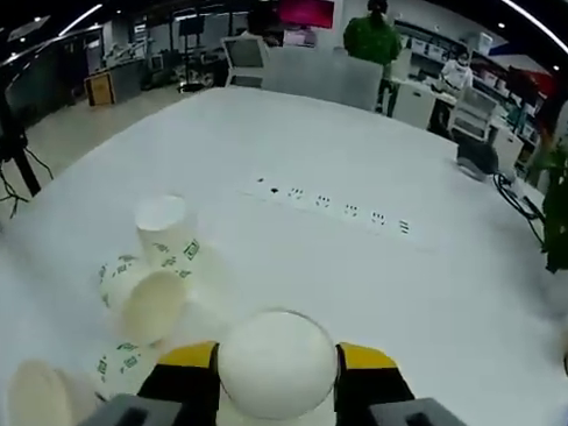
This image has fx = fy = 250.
Which is nearest the camera out of the long white counter seen at 391,277 and the upright cup seen at 165,231? upright cup
Depth of the paper cup seen at 277,363 from the viewer? Give it in inches. Leave out the unit. 3.3
Estimate depth: the spot at pixel 89,304. Give it in inches. Leave out the unit. 7.9
How far back from the lens is the tipped cup seen at 144,303? Give it in inches. Leave out the unit. 6.6
